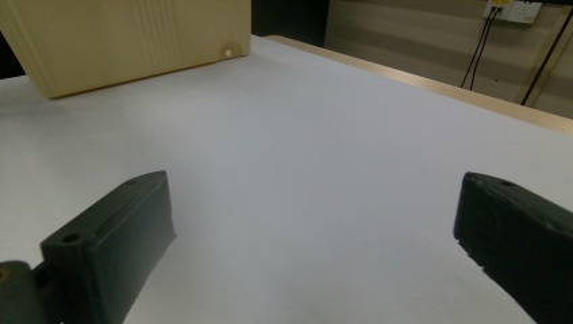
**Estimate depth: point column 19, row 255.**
approx. 19.6 cm

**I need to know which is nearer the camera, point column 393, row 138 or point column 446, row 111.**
point column 393, row 138

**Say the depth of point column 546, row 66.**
approx. 112.2 cm

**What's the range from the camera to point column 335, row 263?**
approx. 19.0 cm

